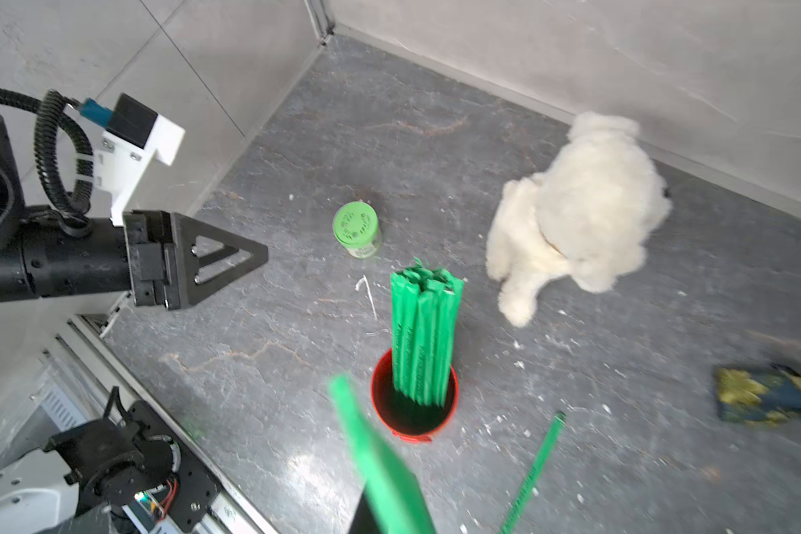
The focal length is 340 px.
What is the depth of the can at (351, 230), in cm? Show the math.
Physical size: about 6.6 cm
Endpoints: (335, 235), (378, 224)
Size in the image = sqrt((378 - 335)^2 + (235 - 224)^2) = 44 px
Distance = focal length * physical size / size in the image = 340 * 6.6 / 44 = 51.0 cm
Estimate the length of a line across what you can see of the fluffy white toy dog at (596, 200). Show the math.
Physical size: about 21.4 cm
Endpoints: (486, 252), (656, 173)
Size in the image = sqrt((656 - 486)^2 + (252 - 173)^2) = 187 px
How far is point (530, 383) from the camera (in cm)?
44.6
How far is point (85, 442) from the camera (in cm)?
38.4
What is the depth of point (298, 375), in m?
0.502
